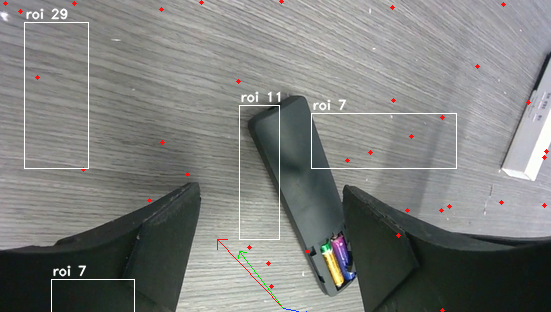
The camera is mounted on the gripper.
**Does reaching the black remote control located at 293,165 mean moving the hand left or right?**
right

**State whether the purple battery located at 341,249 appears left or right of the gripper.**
right

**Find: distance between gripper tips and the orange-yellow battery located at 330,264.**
approximately 8.7cm

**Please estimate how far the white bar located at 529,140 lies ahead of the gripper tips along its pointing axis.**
approximately 13.3cm

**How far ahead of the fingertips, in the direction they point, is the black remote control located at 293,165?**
approximately 2.2cm

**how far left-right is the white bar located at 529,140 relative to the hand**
29.1cm to the right

